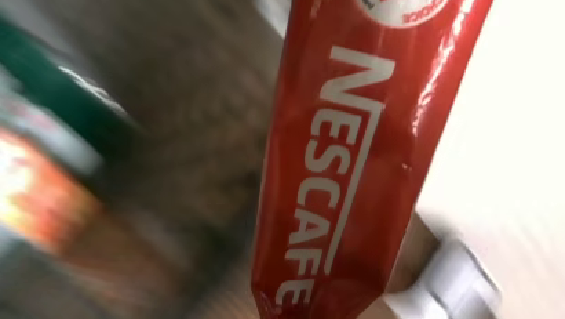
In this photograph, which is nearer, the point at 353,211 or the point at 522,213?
the point at 353,211

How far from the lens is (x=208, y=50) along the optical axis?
1.522 feet

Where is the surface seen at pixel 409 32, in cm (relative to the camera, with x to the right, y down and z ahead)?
(1.9, -1.9, 6.8)

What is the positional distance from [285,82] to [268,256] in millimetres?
29

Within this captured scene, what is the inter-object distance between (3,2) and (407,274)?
56.1cm

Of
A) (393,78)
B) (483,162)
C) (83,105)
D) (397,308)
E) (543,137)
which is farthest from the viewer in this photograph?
(397,308)

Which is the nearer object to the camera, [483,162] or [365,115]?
[365,115]

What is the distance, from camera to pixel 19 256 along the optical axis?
327 mm

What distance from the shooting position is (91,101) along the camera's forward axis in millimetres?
379

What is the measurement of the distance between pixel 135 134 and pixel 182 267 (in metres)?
0.137

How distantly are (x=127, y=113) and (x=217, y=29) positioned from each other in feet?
0.457

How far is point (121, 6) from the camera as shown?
0.413 meters

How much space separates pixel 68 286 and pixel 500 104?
462 mm

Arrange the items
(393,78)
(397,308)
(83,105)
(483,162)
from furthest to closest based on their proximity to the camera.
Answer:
(397,308) → (483,162) → (83,105) → (393,78)

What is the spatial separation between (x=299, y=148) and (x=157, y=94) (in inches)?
14.61

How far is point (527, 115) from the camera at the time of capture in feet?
1.546

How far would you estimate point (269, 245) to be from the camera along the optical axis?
3.00 inches

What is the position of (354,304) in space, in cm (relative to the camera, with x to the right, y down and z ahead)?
(1.3, 2.6, 7.8)

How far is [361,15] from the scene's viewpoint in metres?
0.067

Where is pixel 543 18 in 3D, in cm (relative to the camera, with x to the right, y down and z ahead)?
(23.7, -12.7, 40.5)

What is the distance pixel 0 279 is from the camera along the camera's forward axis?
317mm

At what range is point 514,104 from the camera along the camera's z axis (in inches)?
18.60

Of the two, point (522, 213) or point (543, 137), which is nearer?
point (543, 137)
